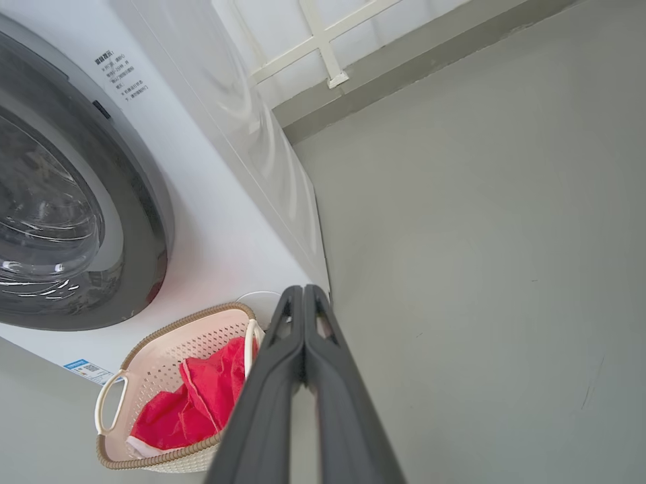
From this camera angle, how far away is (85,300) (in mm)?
494

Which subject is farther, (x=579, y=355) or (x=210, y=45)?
(x=210, y=45)

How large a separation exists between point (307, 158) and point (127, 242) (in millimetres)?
805

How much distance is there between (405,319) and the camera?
568 millimetres

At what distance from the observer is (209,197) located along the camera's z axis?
436 millimetres

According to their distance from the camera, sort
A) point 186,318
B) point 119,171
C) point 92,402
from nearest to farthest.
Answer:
point 119,171 → point 186,318 → point 92,402

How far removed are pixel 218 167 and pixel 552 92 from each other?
821 millimetres

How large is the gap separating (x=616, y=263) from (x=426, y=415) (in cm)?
34.5

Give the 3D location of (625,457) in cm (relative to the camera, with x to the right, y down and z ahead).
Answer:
(32.0, 22.7, 34.2)

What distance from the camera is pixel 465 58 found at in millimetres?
1150

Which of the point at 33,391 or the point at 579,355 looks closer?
the point at 579,355

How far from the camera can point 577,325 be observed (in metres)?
0.455

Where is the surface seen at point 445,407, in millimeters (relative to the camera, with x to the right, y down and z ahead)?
(166, 225, 445)

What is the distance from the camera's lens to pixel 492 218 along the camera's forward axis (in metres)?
0.642

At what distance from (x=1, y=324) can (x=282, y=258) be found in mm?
567

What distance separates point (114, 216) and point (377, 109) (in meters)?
0.982

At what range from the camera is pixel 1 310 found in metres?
0.490

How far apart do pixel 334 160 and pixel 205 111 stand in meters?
0.671

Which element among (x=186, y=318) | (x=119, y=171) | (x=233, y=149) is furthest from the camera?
(x=186, y=318)

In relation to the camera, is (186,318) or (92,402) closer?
(186,318)

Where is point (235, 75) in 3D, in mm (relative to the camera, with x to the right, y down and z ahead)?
(-164, -310, 628)

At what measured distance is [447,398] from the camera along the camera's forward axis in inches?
17.86

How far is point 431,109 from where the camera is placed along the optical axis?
102.1cm
